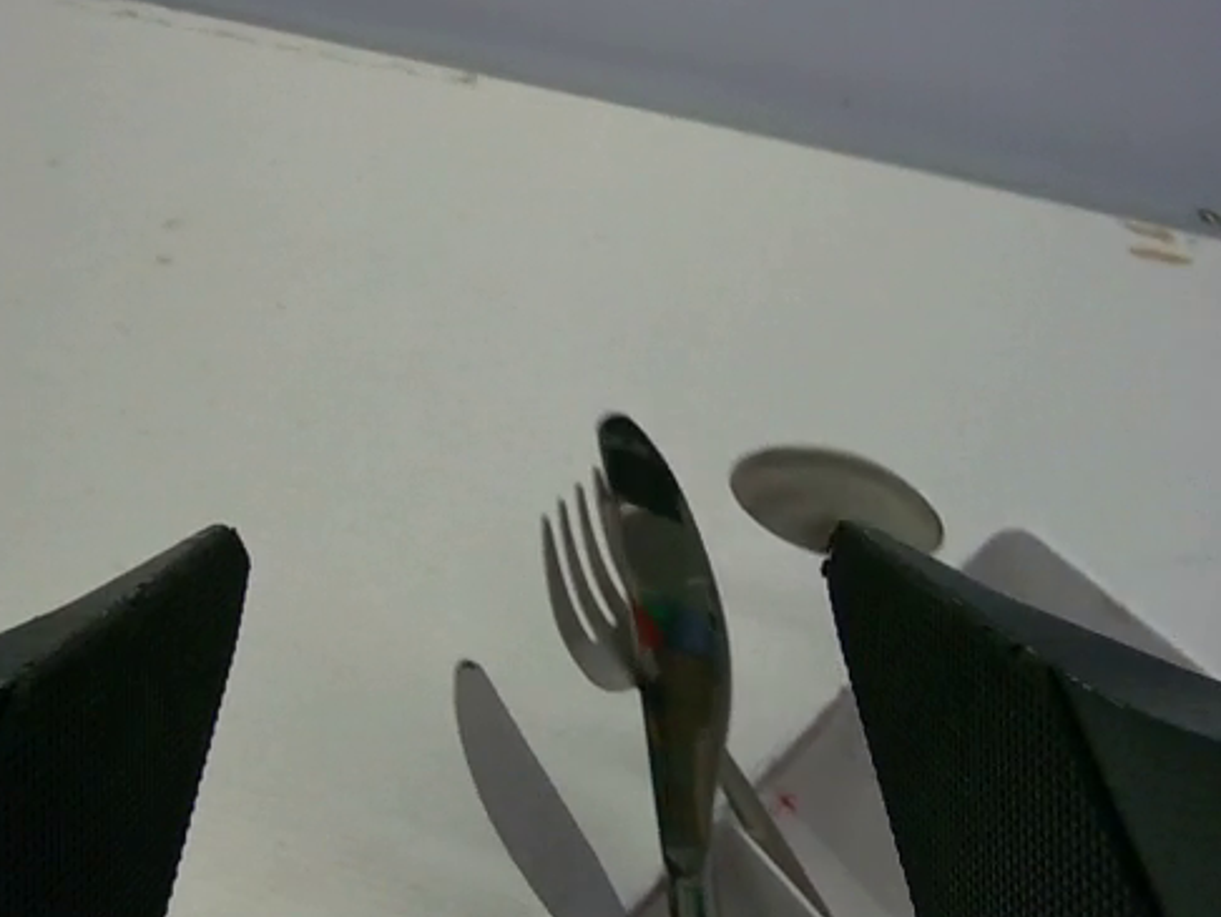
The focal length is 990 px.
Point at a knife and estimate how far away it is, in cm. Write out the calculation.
Position in the image: (523, 805)
Opposite edges: (510, 856), (570, 820)
Size in the image = sqrt((570 - 510)^2 + (856 - 820)^2) = 70 px
True size ≈ 1.6 cm
Distance = focal length * true size / size in the image = 990 * 1.6 / 70 = 22.6 cm
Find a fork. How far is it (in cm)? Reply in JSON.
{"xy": [591, 614], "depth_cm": 22.6}
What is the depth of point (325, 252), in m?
0.498
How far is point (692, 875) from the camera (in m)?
0.243
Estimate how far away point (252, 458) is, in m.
0.419
